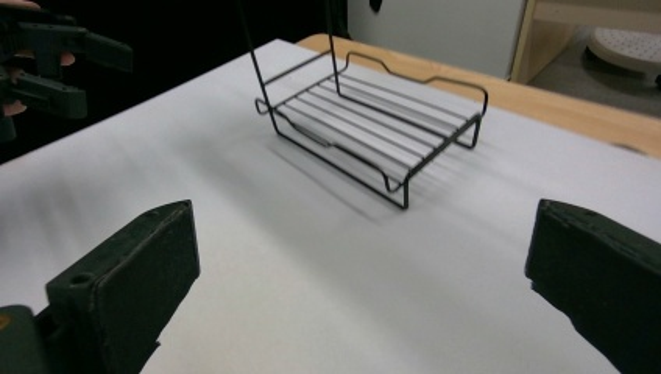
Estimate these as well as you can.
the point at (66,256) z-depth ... 31.8cm
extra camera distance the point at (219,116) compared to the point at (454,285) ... 22.7cm
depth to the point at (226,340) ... 23.6cm
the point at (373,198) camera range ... 31.2cm
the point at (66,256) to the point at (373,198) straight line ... 29.4cm
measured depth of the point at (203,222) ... 32.4cm
